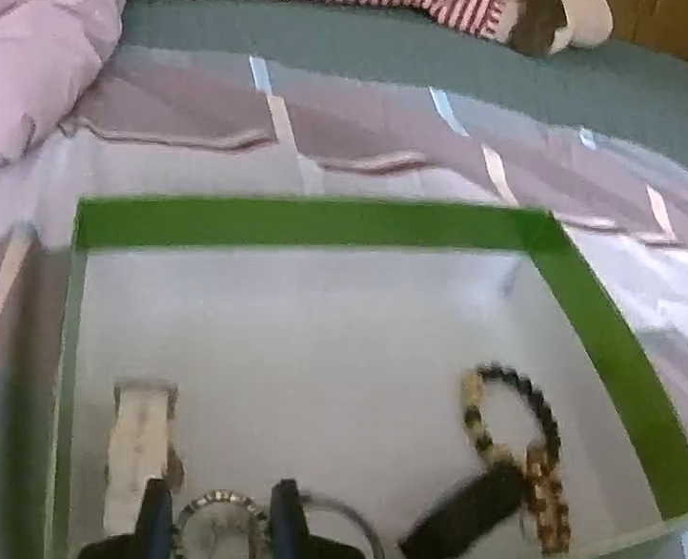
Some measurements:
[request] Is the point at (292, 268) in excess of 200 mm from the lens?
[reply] yes
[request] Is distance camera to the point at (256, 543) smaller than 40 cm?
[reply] yes
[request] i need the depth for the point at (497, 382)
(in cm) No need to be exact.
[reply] 33 cm
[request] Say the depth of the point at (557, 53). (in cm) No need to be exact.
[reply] 97 cm
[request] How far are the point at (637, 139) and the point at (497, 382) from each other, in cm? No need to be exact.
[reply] 58 cm
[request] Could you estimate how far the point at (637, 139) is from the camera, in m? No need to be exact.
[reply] 0.74 m
